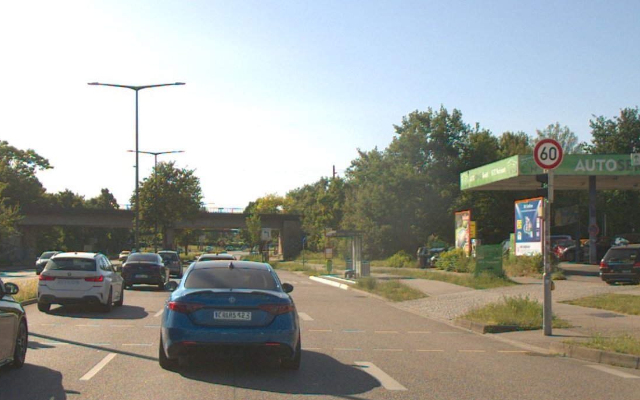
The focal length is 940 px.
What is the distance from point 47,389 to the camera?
10.3m

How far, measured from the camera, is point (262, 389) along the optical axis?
10779 millimetres

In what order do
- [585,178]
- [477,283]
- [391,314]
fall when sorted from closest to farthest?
[391,314], [477,283], [585,178]

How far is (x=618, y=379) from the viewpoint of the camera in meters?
12.2

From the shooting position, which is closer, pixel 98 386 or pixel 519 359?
pixel 98 386

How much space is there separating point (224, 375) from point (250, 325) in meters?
0.97

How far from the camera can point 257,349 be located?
1125 cm

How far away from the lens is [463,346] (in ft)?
54.6

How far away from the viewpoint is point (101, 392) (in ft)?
33.4

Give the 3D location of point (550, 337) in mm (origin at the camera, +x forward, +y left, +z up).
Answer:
(18494, -4461, -2548)

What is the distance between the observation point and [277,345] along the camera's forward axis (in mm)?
11300

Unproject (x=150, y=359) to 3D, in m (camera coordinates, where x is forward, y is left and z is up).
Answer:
(13.59, 2.50, -2.23)

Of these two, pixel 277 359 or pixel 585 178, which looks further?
pixel 585 178

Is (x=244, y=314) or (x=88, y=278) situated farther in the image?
(x=88, y=278)

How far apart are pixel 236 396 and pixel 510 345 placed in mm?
7979

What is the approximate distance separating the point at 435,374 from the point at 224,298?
310cm

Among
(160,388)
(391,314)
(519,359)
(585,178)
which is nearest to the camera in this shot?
(160,388)

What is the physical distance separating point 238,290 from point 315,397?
1920 mm

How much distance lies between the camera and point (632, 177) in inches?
2215

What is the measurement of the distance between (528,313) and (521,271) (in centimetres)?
2614

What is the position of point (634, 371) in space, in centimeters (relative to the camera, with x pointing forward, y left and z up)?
(1328, -436, -227)

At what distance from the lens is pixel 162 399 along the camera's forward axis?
32.1ft

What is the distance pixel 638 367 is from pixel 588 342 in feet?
5.94
